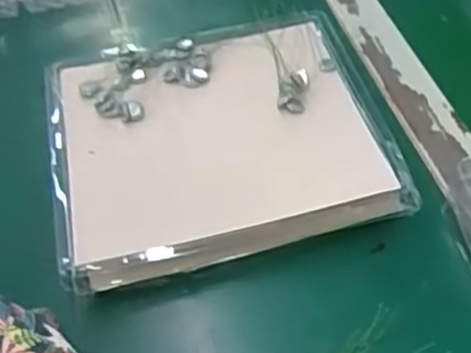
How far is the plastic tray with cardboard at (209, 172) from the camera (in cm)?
45.5
